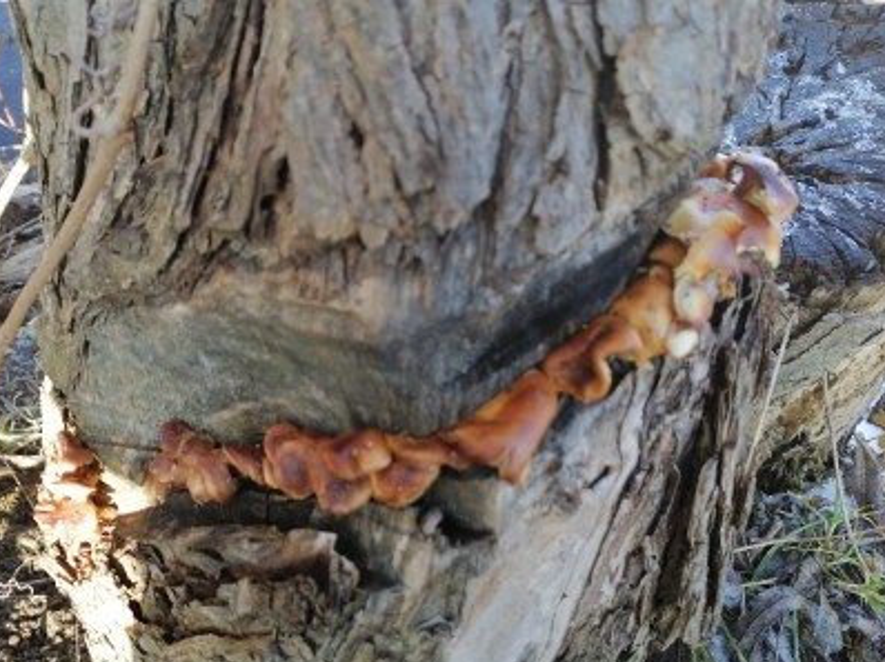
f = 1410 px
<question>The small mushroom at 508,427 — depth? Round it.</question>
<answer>about 30 inches</answer>
